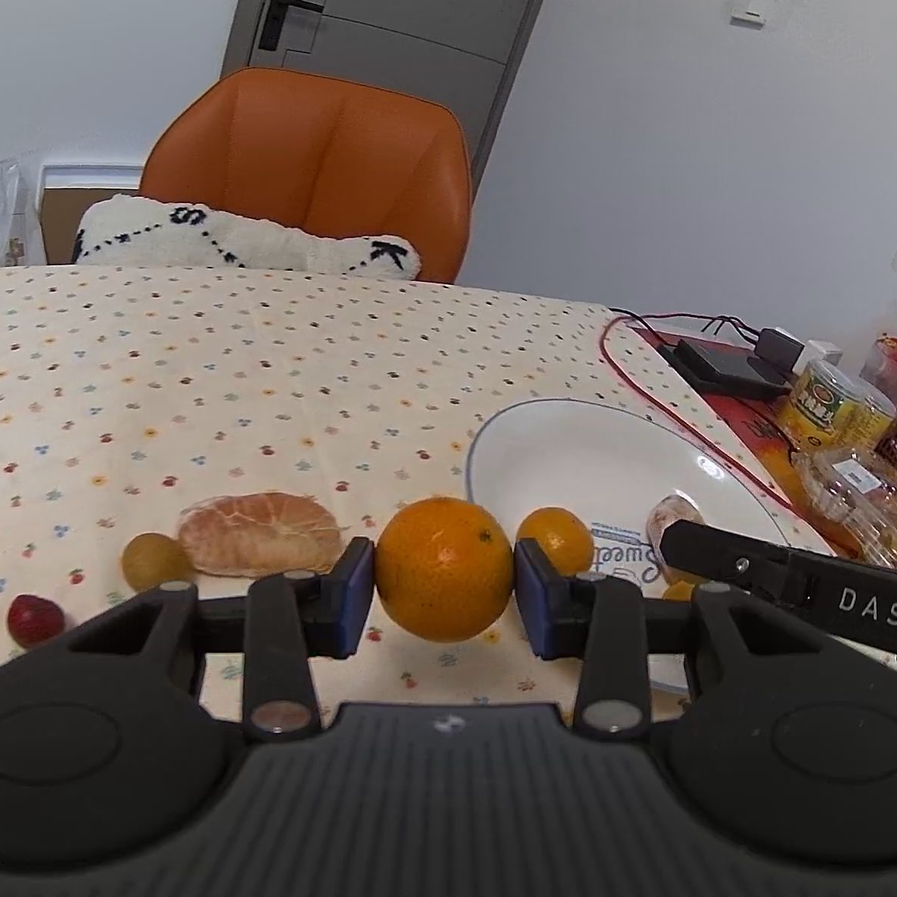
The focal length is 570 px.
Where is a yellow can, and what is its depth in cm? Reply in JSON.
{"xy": [819, 404], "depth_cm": 48.3}
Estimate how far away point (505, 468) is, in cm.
29.9
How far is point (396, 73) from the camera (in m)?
1.443
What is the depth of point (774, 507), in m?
0.397
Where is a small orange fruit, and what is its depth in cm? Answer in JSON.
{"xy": [444, 559], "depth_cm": 13.6}
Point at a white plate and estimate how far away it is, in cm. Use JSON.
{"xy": [591, 459], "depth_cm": 34.5}
